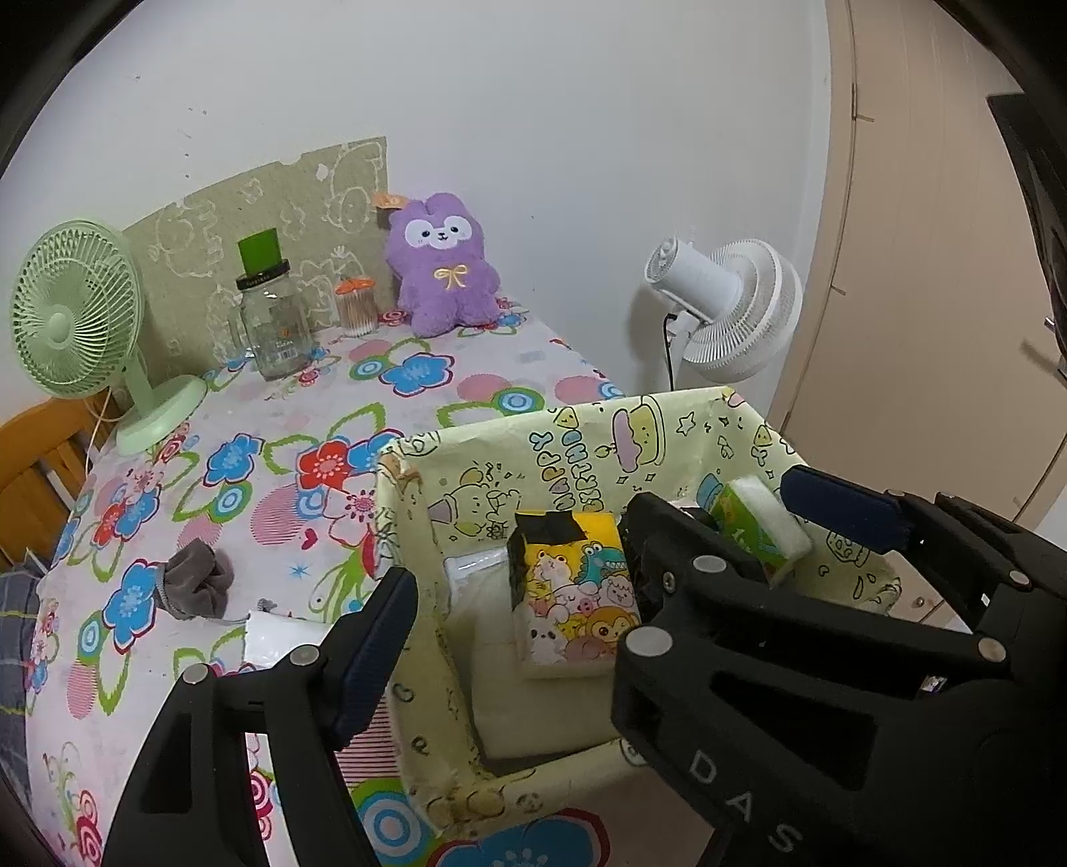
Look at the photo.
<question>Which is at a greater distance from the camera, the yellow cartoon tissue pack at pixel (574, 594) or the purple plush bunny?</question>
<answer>the purple plush bunny</answer>
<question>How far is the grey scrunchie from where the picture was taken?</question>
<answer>7.5 inches</answer>
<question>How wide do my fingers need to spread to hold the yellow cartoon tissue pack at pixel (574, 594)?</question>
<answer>2.1 inches</answer>
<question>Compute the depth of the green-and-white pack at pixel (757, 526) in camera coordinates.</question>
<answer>6.8 inches</answer>
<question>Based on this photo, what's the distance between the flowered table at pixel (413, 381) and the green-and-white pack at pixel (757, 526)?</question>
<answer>14.3 inches</answer>
